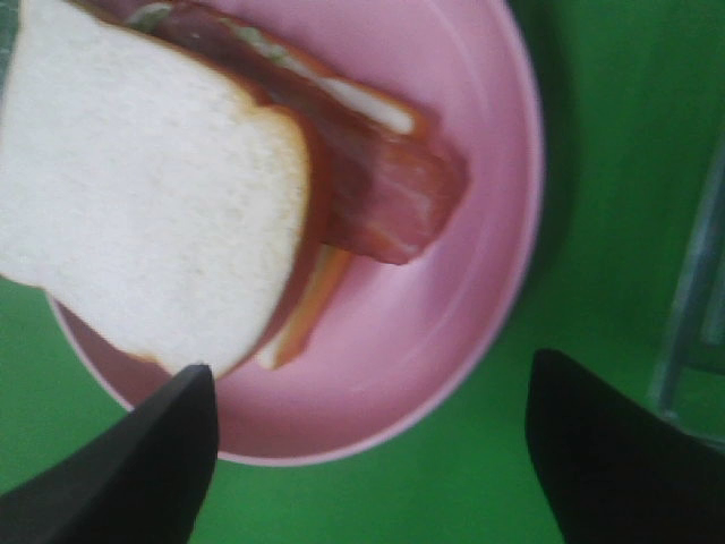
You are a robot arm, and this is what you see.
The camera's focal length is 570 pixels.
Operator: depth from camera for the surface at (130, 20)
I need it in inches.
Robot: 8.6 inches
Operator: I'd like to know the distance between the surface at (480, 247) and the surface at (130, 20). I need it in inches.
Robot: 6.2 inches
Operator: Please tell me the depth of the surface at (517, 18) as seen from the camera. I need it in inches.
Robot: 7.5 inches
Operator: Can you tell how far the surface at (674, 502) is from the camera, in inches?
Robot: 2.7 inches
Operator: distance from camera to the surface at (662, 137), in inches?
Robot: 7.0 inches
